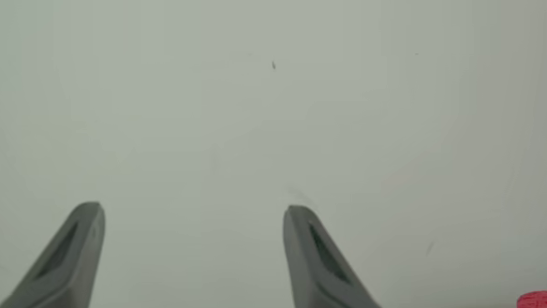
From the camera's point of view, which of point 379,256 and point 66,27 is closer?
point 66,27

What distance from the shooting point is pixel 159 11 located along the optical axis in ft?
1.718

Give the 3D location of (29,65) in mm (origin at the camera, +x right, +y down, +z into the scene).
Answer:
(-295, -110, 525)

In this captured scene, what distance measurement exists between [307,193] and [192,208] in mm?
147

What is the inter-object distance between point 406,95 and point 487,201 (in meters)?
0.171

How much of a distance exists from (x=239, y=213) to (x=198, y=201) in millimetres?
55

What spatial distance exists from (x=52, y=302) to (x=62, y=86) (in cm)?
52.1

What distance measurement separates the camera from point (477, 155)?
0.588 m

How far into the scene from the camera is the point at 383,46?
21.65 inches

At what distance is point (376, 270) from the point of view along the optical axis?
618 millimetres

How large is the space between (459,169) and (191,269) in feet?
1.169

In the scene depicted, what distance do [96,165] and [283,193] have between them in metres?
0.239

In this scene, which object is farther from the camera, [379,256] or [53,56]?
[379,256]

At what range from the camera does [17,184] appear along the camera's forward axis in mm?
557

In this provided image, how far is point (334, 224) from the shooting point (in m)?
0.598

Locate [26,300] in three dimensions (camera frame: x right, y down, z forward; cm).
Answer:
(-4.3, 2.5, 7.3)

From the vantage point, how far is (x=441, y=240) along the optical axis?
2.008 feet

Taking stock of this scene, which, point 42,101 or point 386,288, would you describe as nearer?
point 42,101

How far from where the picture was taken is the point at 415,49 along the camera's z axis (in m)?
0.553

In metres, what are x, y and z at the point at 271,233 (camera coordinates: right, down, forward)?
(-0.006, 0.102, 0.595)

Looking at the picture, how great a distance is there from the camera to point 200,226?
1.927ft
